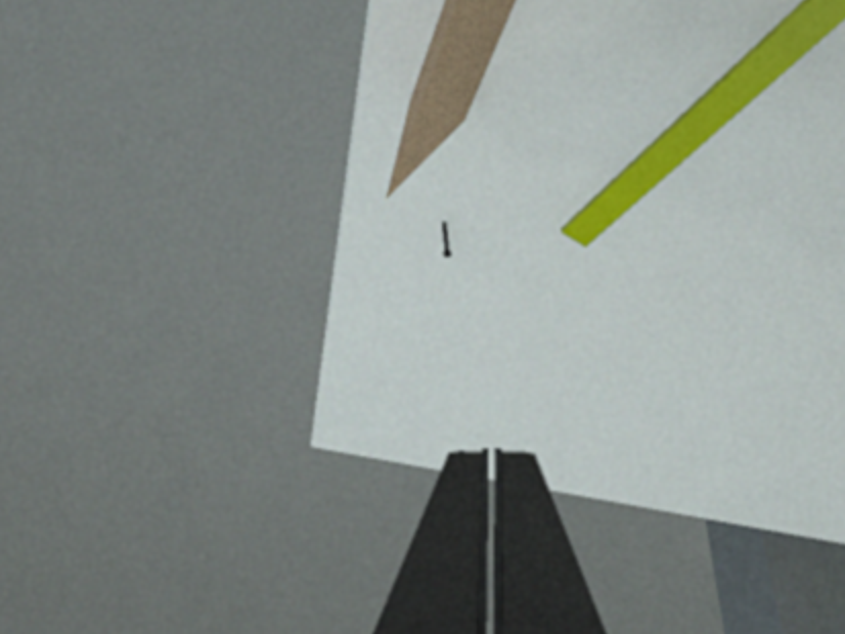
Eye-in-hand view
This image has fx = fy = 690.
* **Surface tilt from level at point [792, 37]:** 1°
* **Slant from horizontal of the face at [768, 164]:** 0°
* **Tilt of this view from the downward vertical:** 49°
